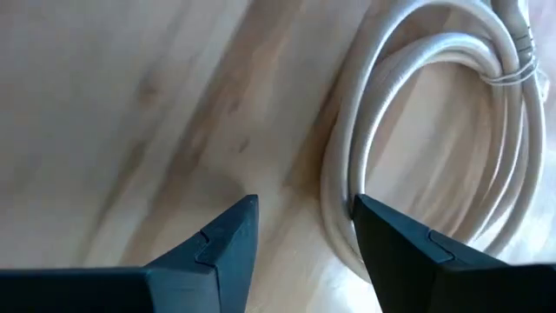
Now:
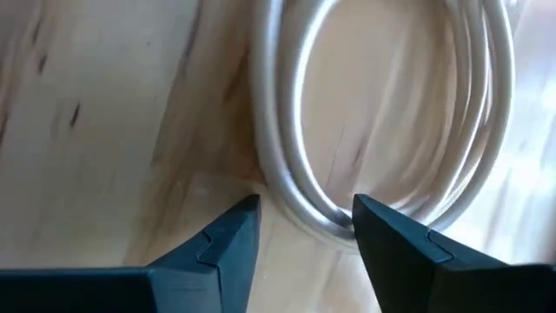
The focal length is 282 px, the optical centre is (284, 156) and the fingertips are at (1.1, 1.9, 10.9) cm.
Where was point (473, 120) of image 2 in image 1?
[504, 176]
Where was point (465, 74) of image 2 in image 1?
[497, 146]
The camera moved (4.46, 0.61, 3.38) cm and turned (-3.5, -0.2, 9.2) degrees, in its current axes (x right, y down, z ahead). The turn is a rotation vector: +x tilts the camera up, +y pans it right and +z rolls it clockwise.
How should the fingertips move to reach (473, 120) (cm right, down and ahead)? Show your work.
In image 1: (504, 176)
Lens distortion: too large to triangulate
Estimated depth ≈ 14.0 cm
Right of the camera = (x - centre x) * depth / focal length = (473 - 284) * 14.0 / 282 = 9.4 cm
Down from the camera = (y - centre y) * depth / focal length = (120 - 156) * 14.0 / 282 = -1.8 cm
From the fingertips = (right, down, depth) - fingertips = (9.4, -1.8, 14.0) - (1.1, 1.9, 10.9) = (8.3, -3.7, 3.1) cm
Between the fingers? no
